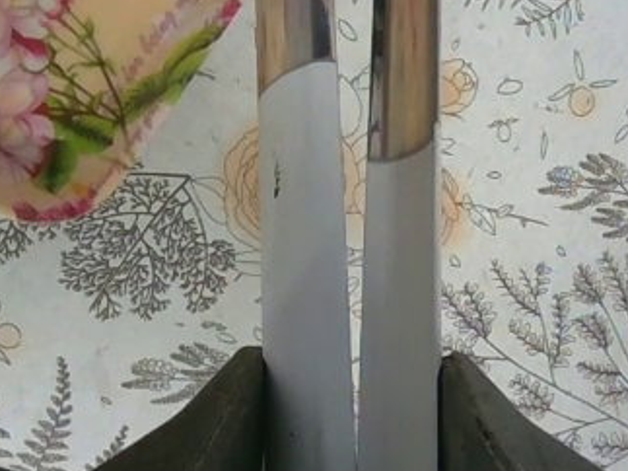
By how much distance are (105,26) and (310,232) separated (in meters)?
0.124

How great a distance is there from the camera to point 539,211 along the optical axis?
10.62 inches

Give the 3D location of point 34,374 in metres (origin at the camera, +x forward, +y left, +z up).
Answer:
(0.243, 0.080, -0.040)

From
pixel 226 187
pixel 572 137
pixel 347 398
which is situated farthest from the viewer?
pixel 572 137

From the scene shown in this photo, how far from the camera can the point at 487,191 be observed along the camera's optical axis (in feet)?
0.868

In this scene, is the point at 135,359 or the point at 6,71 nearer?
the point at 6,71

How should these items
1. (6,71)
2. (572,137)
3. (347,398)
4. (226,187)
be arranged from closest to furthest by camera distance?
(347,398) → (6,71) → (226,187) → (572,137)

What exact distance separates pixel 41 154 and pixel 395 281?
0.136 meters

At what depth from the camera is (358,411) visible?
0.416 feet

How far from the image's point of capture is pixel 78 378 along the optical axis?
0.246m

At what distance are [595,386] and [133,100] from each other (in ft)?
0.592

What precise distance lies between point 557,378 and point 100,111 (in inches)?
6.72

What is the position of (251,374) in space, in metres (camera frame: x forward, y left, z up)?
(0.128, 0.009, -0.021)

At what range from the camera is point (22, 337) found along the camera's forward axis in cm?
24.1

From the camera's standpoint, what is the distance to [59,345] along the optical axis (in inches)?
9.60

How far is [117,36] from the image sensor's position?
9.04 inches

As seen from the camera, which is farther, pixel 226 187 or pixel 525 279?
pixel 525 279

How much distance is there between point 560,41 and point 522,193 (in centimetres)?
4.9

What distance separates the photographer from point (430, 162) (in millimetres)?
133

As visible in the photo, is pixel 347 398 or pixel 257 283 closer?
pixel 347 398

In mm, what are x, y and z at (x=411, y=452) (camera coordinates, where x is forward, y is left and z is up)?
(124, -15, -32)

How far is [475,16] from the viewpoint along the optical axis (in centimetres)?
25.4

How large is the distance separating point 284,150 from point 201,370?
13.5cm
